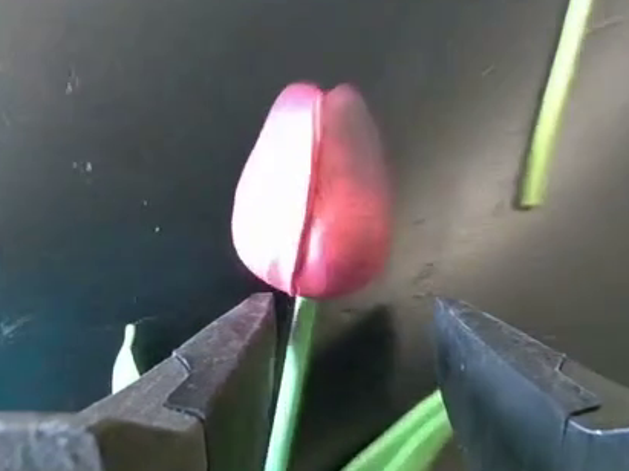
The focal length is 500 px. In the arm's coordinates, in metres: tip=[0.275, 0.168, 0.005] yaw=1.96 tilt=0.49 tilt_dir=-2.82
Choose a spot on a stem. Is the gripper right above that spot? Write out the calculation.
Stem: pixel (285, 383)
Spot straight below the gripper: (353, 318)
Gap right in the image ≈ -0.017 m
Gap up in the image ≈ -0.015 m
Image right, in the arm's axes = (cos(yaw), sin(yaw)) = (cos(1.96), sin(1.96)) = (-0.379, 0.925)
Image up, in the arm's axes = (-sin(yaw), cos(yaw)) = (-0.925, -0.379)
Move = gap right · image right + gap up · image up = -0.017 · (-0.379, 0.925) + (-0.015) · (-0.925, -0.379) = (0.020, -0.010) m
Target = tip + move = (0.275, 0.168) + (0.020, -0.010) = (0.295, 0.158) m
Distance to move = √(0.020² + (-0.010)²) = 0.022 m
Lined up (within 0.02 m)? 0.022 ≥ 0.02, so no
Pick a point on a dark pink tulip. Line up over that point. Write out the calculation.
Dark pink tulip: pixel (311, 191)
Spot straight below the gripper: (353, 318)
Gap right in the image ≈ -0.011 m
Gap up in the image ≈ 0.024 m
Image right, in the arm's axes = (cos(yaw), sin(yaw)) = (cos(1.96), sin(1.96)) = (-0.379, 0.925)
Image up, in the arm's axes = (-sin(yaw), cos(yaw)) = (-0.925, -0.379)
Move = gap right · image right + gap up · image up = -0.011 · (-0.379, 0.925) + 0.024 · (-0.925, -0.379) = (-0.018, -0.019) m
Target = tip + move = (0.275, 0.168) + (-0.018, -0.019) = (0.257, 0.149) m
Distance to move = √((-0.018)² + (-0.019)²) = 0.026 m
Lined up before the move (within 0.02 m)? 0.026 ≥ 0.02, so no
